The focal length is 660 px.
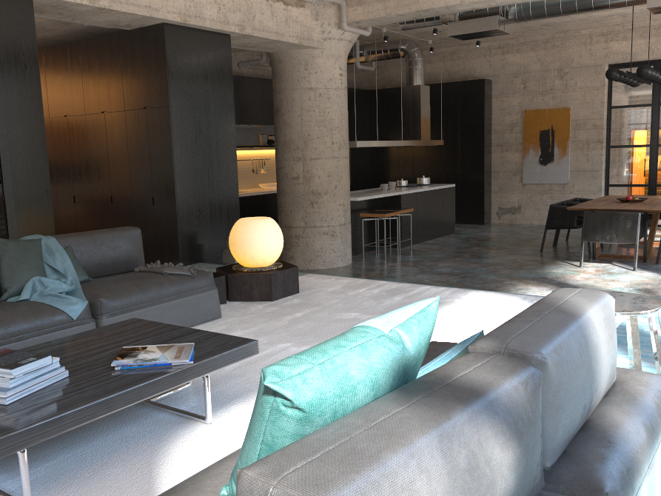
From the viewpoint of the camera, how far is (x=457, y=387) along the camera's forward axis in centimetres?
138

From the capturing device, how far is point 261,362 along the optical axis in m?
3.75

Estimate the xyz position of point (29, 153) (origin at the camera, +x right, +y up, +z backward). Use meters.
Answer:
(-2.58, 0.81, -5.58)

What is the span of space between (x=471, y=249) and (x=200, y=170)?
5099 millimetres

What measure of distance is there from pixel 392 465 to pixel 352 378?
25cm

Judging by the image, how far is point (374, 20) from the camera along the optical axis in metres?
8.63

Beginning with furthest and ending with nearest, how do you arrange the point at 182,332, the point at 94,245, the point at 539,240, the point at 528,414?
the point at 539,240 > the point at 94,245 > the point at 182,332 > the point at 528,414

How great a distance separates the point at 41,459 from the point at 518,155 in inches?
497

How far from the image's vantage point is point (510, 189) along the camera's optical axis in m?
14.0

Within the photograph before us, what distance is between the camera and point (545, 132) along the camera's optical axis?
1339 cm

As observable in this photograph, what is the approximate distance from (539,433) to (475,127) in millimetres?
12937

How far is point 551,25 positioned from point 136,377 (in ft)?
38.3

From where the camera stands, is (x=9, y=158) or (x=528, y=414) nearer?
(x=528, y=414)

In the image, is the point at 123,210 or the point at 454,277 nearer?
the point at 123,210

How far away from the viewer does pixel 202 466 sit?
2.48 meters

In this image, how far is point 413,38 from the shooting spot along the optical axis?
13061 millimetres

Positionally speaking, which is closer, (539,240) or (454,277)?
(454,277)

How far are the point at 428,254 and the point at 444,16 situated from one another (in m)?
3.53

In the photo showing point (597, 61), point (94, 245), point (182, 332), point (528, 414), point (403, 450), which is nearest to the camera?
point (403, 450)

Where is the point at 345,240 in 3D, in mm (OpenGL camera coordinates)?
(213, 101, -9505)

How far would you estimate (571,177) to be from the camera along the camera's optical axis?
13.3 metres

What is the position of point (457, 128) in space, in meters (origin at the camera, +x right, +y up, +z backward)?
(2.71, 2.54, -14.05)

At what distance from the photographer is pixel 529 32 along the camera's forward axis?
504 inches
